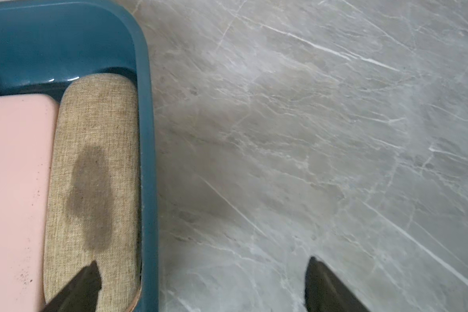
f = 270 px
Prompt: sideways offset the dark teal storage box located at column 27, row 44 vs gripper
In meters, please.
Response: Looks like 0.13 metres left.

Prompt: How far forward of the tool tip is the dark teal storage box, along the tool axis, in meters?
Response: 0.15 metres in the pointing direction.

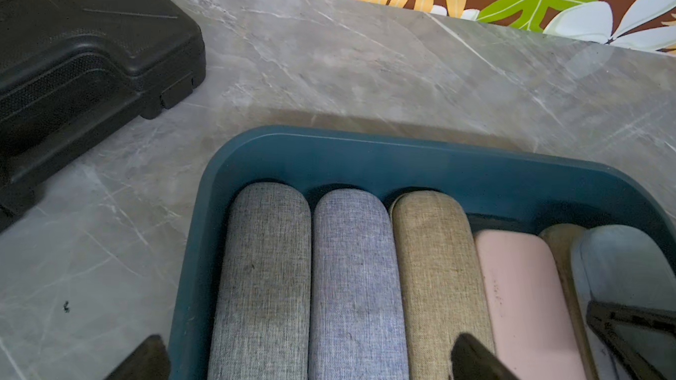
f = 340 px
Prompt: sideways offset the pink case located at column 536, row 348 vs gripper
In meters, please.
Response: Looks like 0.16 metres right.

Prompt: How far forward of the tool tip is the pink case, along the tool axis, in meters?
Response: 0.09 metres in the pointing direction.

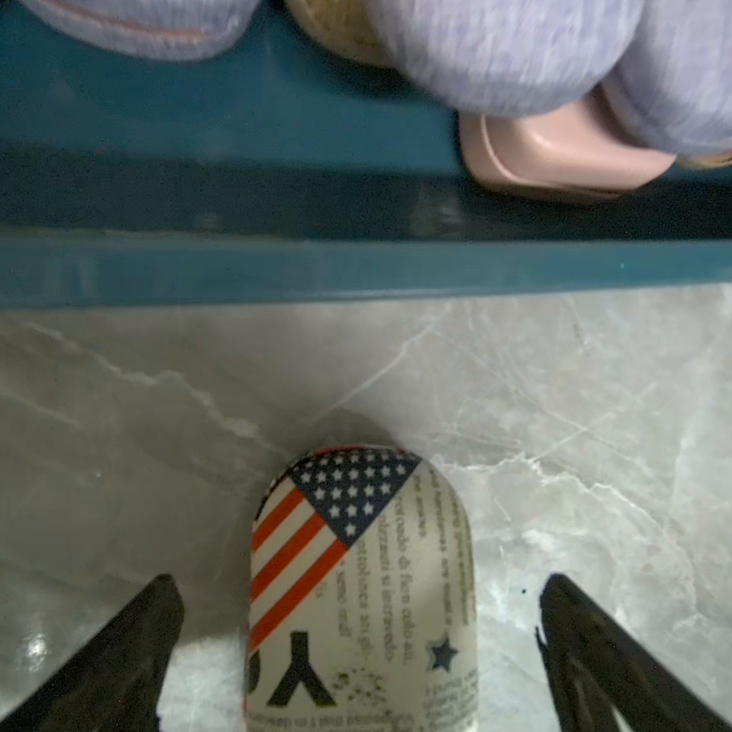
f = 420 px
Prompt: sideways offset the pink case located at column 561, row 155 vs gripper
In meters, please.
Response: Looks like 0.06 metres right.

Prompt: How far forward of the tool tip is the pink case, along the tool axis, in meters?
Response: 0.07 metres in the pointing direction.

